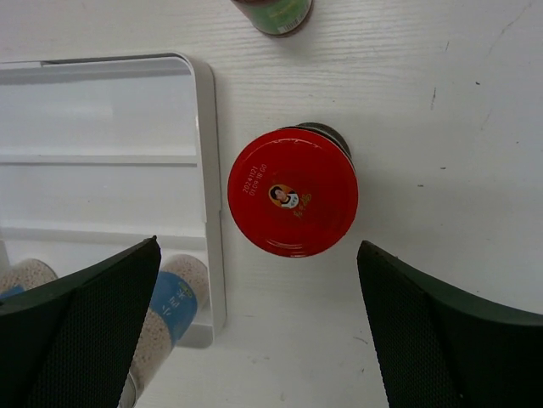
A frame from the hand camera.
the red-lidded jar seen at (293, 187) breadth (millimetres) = 64
